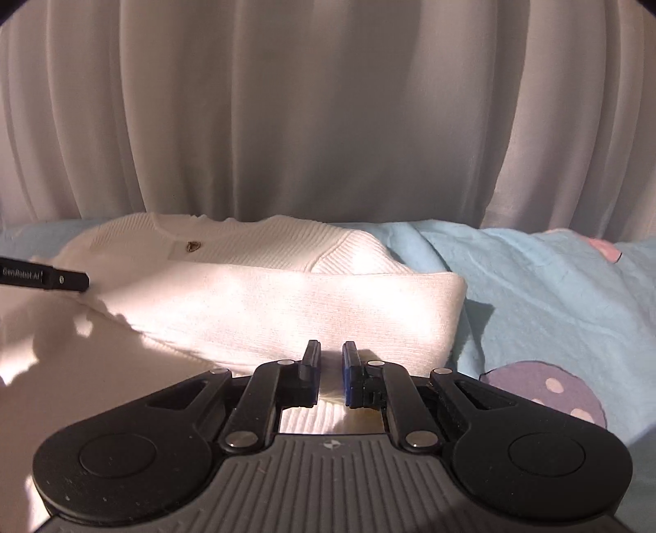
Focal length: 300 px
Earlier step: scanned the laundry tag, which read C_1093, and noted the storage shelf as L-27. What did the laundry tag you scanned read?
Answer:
C_1093
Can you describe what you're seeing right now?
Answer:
My open black gripper is in front of a cream knit garment lying on light blue bedding, with a pale curtain hanging behind.
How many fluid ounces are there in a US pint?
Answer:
There are 16 US fluid ounces in a US pint.
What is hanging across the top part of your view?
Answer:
It is a pale, greyish curtain with vertical folds.
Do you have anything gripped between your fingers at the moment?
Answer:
No, nothing appears to be gripped
For the blue bed at 554,295 and the spot at pixel 183,244, which is farther from the camera?
Answer:
the spot at pixel 183,244
